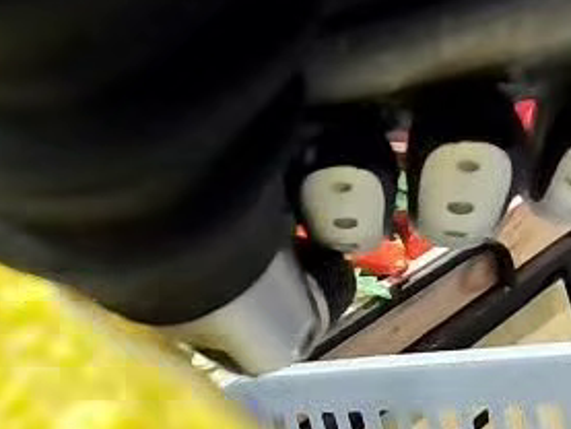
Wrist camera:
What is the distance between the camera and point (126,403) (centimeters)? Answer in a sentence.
From the lens, point (126,403) is about 8.9 cm away.
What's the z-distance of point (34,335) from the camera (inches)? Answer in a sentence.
The camera sees point (34,335) at a depth of 3.7 in.
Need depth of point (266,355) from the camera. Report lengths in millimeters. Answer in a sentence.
The distance between the lens and point (266,355) is 101 mm.
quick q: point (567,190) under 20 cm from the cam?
Yes.
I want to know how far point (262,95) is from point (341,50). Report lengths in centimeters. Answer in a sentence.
The real-world distance between point (262,95) and point (341,50) is approximately 1.2 cm.
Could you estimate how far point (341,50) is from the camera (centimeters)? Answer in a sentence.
The z-distance from the camera to point (341,50) is 6.9 cm.
